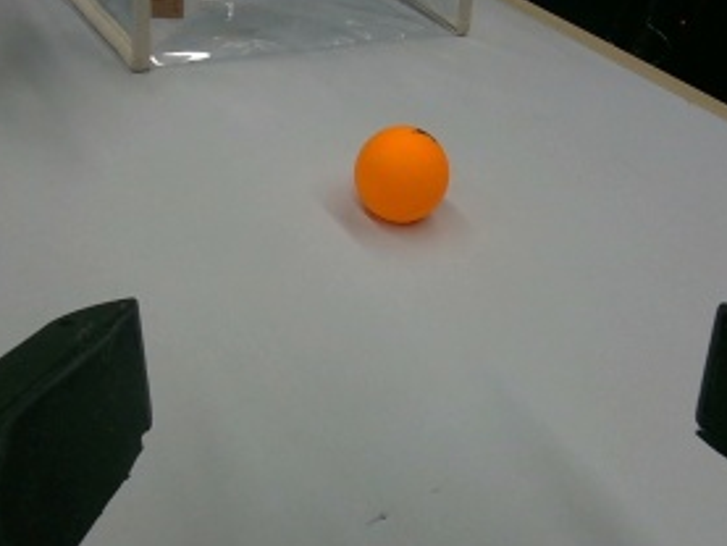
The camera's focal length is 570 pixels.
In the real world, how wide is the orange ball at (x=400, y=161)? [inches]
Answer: 1.5 inches
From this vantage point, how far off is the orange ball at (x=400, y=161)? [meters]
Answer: 0.227 meters
